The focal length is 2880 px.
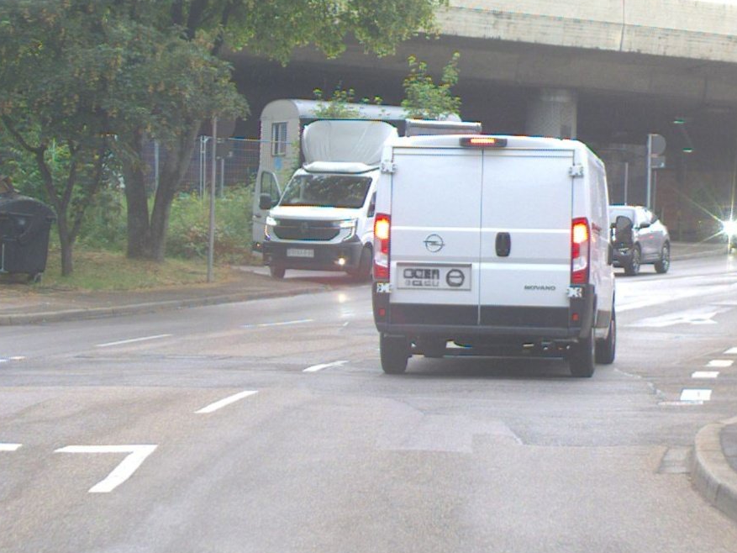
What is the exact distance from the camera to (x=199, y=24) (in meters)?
53.7

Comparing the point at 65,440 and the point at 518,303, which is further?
the point at 518,303

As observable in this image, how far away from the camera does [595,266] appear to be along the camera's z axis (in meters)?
26.0

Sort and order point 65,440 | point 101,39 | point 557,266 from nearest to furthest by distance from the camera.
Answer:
point 65,440, point 557,266, point 101,39

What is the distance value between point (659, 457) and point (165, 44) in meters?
29.2

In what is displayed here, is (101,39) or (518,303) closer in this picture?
(518,303)

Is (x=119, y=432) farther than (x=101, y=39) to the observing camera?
No

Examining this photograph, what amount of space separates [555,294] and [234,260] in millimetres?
31999

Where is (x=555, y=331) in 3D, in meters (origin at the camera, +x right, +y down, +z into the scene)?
(1.69, 0.50, 26.04)

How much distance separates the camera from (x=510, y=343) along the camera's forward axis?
26.2 meters

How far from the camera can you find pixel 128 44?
47674 mm

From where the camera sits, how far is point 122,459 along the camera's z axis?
58.4 ft

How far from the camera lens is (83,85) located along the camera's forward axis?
46980 millimetres

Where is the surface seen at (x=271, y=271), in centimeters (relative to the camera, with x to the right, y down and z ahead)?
(-191, -11, 5707)

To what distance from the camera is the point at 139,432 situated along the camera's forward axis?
2002cm

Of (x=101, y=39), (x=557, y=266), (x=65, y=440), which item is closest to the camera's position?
(x=65, y=440)

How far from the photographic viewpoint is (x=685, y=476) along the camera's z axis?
17445mm

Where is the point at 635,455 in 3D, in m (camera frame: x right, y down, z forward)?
(1.76, 1.17, 19.01)

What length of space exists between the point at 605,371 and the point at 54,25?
72.2 feet

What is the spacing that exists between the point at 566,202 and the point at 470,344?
3176 mm

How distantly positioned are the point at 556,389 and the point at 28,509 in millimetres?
11466

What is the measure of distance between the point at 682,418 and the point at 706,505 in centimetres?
664

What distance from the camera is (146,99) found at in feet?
153
